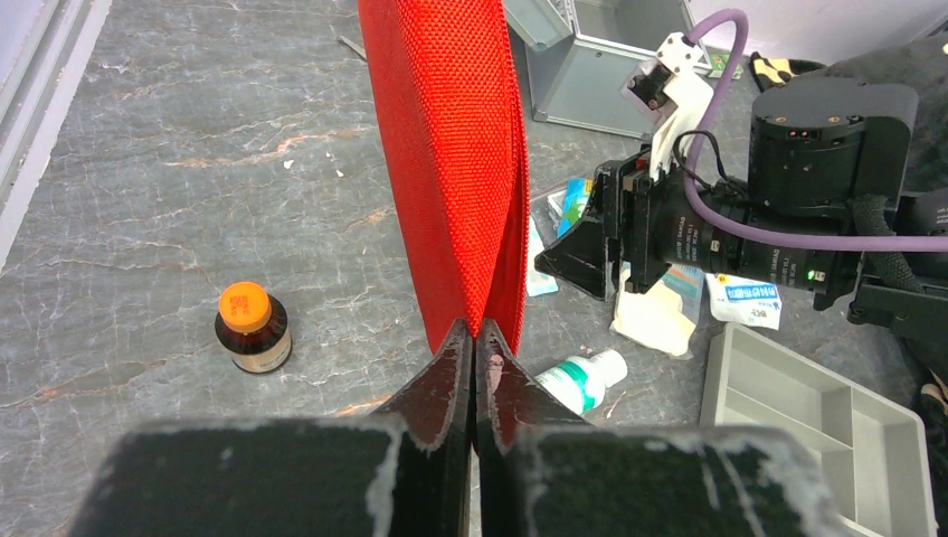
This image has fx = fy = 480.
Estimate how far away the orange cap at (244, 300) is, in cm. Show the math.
Actual size ≈ 3.1 cm
Opposite edges: (244, 282), (244, 332)
Size in pixels = 332 - 282 = 50 px
Depth = focal length · actual size / size in pixels = 480 · 3.1 / 50 = 29.8 cm
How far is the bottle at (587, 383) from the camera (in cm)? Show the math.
Actual size ≈ 4.3 cm
Opposite edges: (573, 357), (599, 403)
Size in pixels = √((599 - 573)² + (403 - 357)²) = 53 px
Depth = focal length · actual size / size in pixels = 480 · 4.3 / 53 = 38.9 cm
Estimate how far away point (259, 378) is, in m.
0.369
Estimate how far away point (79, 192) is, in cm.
39.0
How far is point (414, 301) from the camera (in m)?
0.430
